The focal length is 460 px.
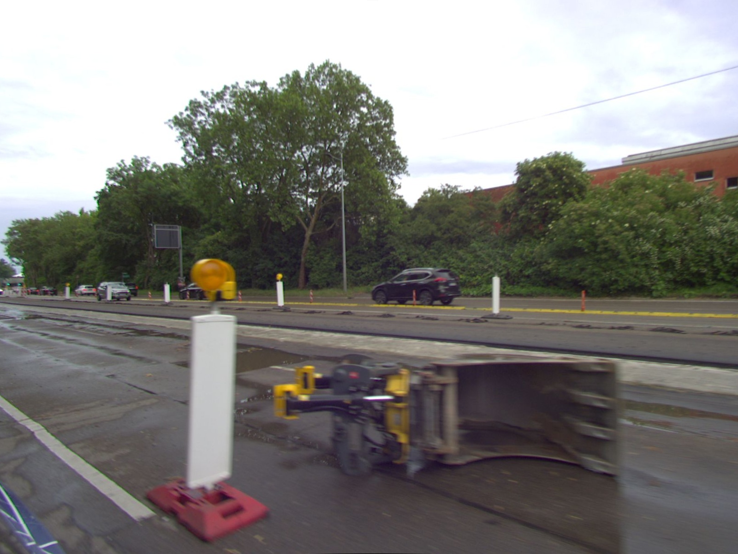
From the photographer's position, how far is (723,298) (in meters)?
18.4

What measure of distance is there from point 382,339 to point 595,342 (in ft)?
15.4

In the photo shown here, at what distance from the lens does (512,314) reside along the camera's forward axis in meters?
15.8

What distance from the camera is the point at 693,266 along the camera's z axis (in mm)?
19611

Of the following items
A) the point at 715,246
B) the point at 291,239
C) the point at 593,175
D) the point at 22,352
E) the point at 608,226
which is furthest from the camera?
the point at 291,239

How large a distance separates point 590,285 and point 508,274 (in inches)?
230

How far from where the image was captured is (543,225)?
26.9 meters

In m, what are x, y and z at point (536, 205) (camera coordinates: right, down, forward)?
(9.69, -4.03, 26.48)

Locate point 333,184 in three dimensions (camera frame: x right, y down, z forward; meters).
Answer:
(-3.27, -8.28, 42.44)

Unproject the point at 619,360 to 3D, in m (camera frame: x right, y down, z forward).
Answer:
(4.21, 1.37, 7.66)

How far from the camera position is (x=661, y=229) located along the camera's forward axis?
20396 mm

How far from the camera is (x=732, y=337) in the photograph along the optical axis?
8854 mm

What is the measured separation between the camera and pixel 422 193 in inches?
1557

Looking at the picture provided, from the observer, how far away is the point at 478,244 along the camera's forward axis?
3082 cm

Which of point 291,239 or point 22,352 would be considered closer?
point 22,352

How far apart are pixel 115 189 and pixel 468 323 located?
5710 cm

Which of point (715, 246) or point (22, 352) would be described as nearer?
point (22, 352)

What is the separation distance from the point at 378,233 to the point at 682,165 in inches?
779

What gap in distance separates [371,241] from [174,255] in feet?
115

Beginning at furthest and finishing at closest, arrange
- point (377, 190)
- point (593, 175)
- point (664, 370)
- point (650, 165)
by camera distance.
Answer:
point (377, 190) > point (593, 175) > point (650, 165) > point (664, 370)

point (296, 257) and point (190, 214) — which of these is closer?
point (296, 257)

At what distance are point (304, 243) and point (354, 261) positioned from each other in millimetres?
12411

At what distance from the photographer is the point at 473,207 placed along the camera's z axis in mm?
33292
